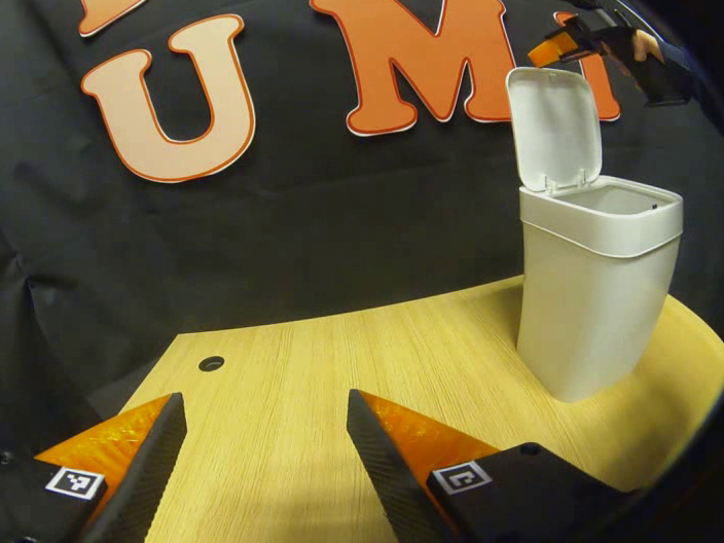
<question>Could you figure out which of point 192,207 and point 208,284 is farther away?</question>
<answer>point 208,284</answer>
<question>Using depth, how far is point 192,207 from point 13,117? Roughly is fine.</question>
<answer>8in</answer>
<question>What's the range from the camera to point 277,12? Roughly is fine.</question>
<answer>6in</answer>
